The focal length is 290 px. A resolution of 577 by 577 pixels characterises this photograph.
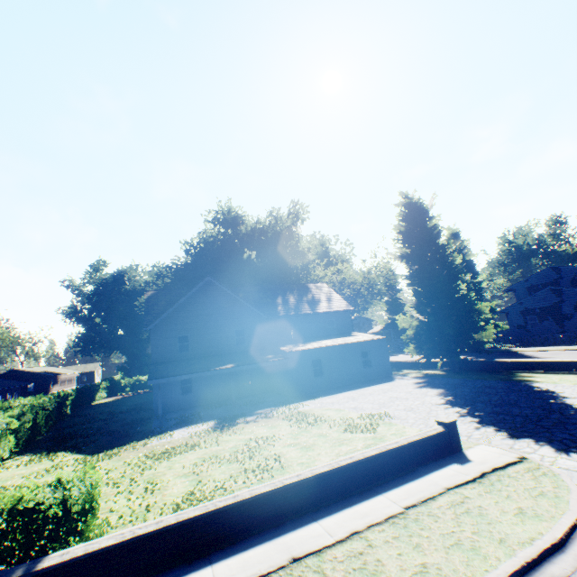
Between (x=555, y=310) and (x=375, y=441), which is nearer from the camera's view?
(x=375, y=441)

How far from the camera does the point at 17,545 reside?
5.35m

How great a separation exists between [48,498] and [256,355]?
745 inches

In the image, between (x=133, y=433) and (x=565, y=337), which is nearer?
(x=133, y=433)

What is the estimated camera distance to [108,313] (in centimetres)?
6128

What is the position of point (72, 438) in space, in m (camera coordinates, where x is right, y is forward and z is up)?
(-13.59, 18.16, -9.45)

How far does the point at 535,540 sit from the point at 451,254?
22591 millimetres

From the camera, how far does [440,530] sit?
545 cm

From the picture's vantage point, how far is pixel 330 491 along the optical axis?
7.06 meters

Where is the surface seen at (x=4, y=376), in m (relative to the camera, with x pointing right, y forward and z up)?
(-54.60, 55.38, -16.87)

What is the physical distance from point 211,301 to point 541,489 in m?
24.4

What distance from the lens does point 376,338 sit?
87.8 ft

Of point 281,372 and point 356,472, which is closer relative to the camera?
point 356,472

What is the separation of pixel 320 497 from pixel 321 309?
24574 mm

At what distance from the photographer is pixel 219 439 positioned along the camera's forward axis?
1369 centimetres

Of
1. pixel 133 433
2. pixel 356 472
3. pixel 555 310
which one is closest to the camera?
pixel 356 472

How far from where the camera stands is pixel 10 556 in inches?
206

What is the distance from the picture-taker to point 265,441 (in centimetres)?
1248

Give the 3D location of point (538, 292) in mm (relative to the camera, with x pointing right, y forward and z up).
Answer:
(30541, 35219, -495)

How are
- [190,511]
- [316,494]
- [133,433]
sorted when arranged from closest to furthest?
[190,511]
[316,494]
[133,433]

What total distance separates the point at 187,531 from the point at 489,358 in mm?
31924

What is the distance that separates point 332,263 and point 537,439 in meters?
59.2

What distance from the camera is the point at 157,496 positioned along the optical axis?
8.70 meters
